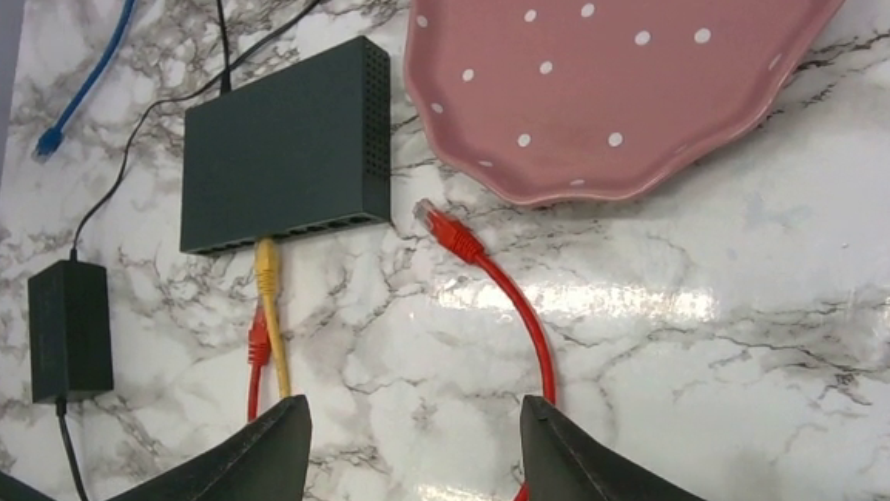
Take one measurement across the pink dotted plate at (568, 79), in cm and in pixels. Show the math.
True size ≈ 17.2 cm
Edges: (406, 82), (782, 82)
Size in pixels = 782 − 406 = 376 px
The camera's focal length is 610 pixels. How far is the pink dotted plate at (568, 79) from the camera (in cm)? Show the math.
Depth = focal length × true size / size in pixels = 610 × 17.2 / 376 = 27.9 cm
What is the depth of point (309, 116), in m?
0.344
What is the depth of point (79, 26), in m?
0.556
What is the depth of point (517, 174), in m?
0.284
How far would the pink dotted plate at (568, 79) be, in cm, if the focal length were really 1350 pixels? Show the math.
Depth = focal length × true size / size in pixels = 1350 × 17.2 / 376 = 61.8 cm
